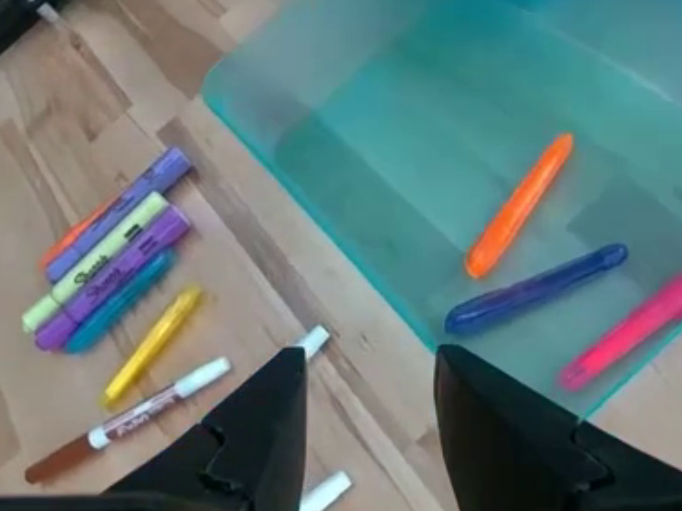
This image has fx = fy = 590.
the point at x=639, y=111-to-point at x=69, y=93 depth gap: 6 inches
the point at x=450, y=453 observed depth: 4 inches
the point at x=610, y=376 camera depth: 10 inches
the point at x=173, y=198 or the point at x=46, y=473 nearer camera: the point at x=46, y=473
estimated 3D distance, the point at x=46, y=473 to the point at x=173, y=198: 7 inches
the point at x=461, y=424 distance from viewpoint: 4 inches
